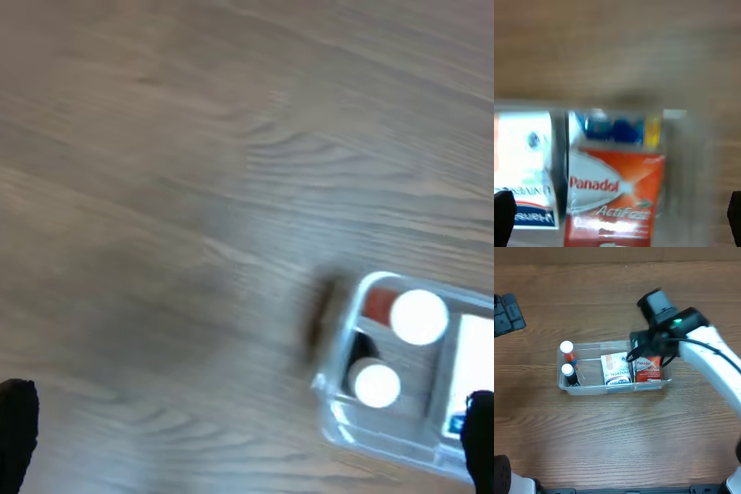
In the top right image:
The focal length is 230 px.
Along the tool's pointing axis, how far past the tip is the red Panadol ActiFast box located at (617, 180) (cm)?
6.4

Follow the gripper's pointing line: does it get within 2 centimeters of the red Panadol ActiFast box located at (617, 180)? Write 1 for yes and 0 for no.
0

